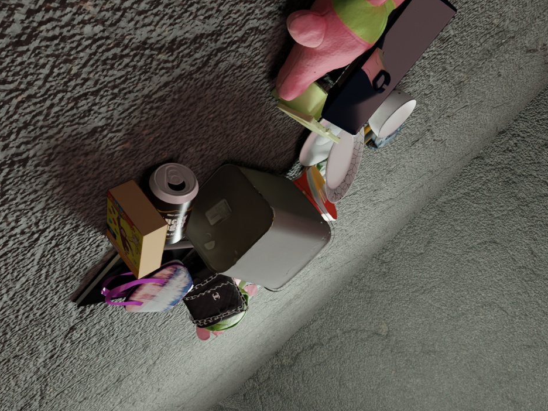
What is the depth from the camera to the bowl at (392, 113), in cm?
119.3
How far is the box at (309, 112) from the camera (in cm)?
91.3
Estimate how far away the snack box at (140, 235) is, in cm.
78.9
